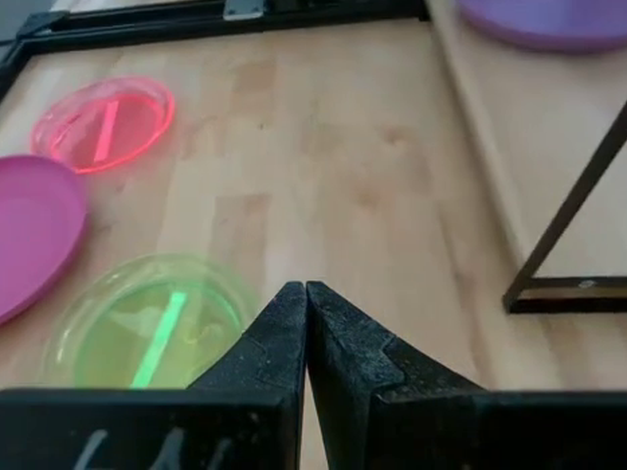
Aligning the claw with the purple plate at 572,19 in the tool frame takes 26.5 centimeters right and 10.4 centimeters up.
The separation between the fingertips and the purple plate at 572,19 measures 44.0 centimeters.
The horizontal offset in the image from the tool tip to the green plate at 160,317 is 9.1 centimeters left.
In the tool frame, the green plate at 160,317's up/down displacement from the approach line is 11.6 centimeters down.
